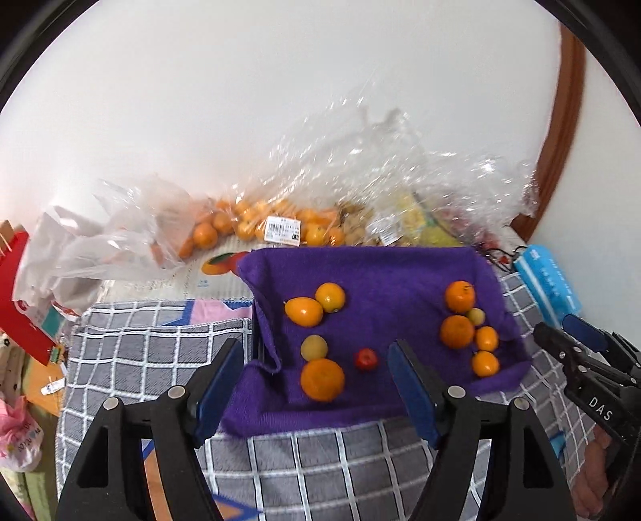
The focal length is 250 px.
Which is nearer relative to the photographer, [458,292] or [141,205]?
[141,205]

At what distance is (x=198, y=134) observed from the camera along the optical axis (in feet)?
1.01

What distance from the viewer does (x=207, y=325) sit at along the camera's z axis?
0.866 feet

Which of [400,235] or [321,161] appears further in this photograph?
[400,235]

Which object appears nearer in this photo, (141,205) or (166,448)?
(166,448)

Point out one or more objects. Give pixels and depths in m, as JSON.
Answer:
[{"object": "grey checked cloth", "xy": [160, 349], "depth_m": 0.237}, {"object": "purple towel", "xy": [385, 277], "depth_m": 0.329}]

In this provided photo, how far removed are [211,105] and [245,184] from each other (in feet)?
0.47

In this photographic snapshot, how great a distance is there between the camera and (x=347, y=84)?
0.28 metres

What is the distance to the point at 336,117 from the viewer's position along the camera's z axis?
25.8cm

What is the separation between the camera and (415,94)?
0.30 m

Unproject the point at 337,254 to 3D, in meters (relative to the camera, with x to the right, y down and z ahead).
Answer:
(0.027, -0.031, 0.317)

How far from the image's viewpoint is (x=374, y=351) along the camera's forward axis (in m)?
0.26

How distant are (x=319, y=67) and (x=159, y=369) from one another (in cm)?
44.7

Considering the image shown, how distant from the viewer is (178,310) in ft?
0.89

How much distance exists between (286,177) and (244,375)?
0.26 metres

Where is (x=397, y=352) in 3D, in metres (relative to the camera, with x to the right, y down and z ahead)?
(0.034, 0.031, 0.098)

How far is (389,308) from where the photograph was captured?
296 millimetres

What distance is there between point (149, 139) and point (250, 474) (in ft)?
1.55
